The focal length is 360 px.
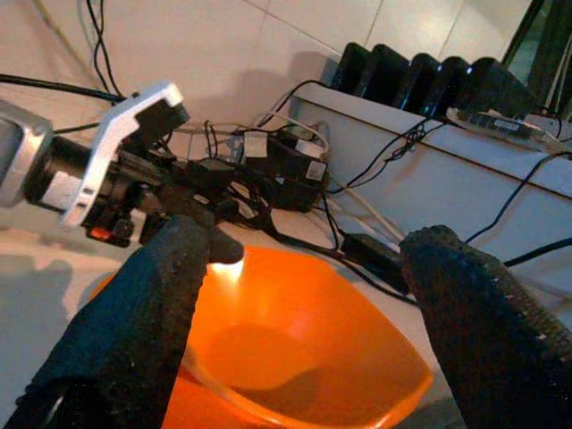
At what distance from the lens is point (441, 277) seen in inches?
3.18

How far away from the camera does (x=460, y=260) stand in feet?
0.25

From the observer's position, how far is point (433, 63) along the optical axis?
25.07 inches

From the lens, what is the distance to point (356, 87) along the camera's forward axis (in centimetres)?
76.5

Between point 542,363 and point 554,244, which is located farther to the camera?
point 554,244

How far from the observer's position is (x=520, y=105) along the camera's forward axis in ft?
2.00

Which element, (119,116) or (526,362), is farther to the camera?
(119,116)

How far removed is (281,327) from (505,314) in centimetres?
26.2

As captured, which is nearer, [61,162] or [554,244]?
[61,162]

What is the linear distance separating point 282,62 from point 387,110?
0.30 m

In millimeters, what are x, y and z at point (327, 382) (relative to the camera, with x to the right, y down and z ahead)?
(31, 130, 263)

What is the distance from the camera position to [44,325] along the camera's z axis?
0.811ft

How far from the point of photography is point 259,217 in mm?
531

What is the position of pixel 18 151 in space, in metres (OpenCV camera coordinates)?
(-0.155, -0.033, 0.203)

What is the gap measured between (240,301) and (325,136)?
1.668 feet

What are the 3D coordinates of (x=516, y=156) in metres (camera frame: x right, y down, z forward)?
(0.281, -0.063, 0.429)

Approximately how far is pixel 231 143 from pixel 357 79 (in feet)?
1.02

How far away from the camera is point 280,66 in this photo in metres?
0.78

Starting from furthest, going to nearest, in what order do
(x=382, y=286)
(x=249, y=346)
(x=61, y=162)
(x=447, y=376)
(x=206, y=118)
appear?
(x=206, y=118) → (x=382, y=286) → (x=249, y=346) → (x=61, y=162) → (x=447, y=376)

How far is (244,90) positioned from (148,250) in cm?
73.4

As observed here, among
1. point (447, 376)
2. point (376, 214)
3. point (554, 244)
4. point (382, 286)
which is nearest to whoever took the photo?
point (447, 376)

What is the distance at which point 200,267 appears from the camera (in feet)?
0.30

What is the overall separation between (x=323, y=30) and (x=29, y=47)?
561 millimetres
